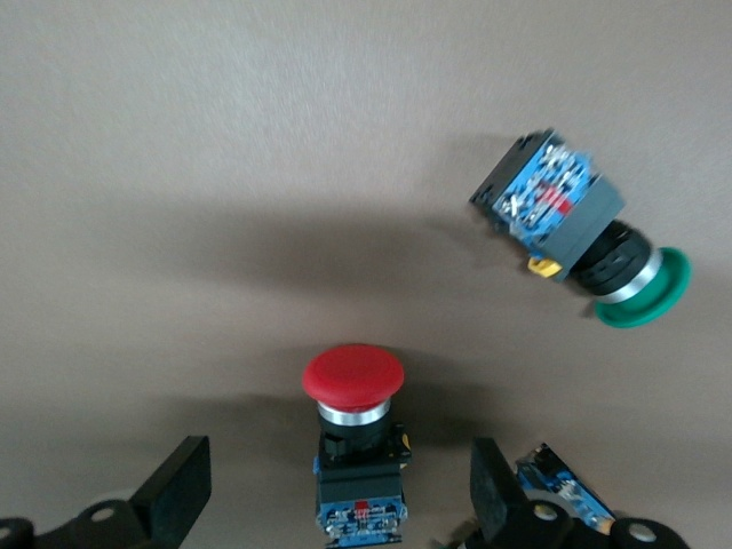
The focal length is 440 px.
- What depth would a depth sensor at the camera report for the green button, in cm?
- About 15.8 centimeters
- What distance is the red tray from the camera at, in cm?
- I can't answer that: there isn't a red tray in the photo.
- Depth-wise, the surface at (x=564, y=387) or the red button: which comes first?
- The red button
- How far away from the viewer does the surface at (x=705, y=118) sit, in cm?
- About 18.1 centimeters
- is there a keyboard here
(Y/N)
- N
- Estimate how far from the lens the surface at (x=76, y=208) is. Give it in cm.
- About 16.5 centimeters
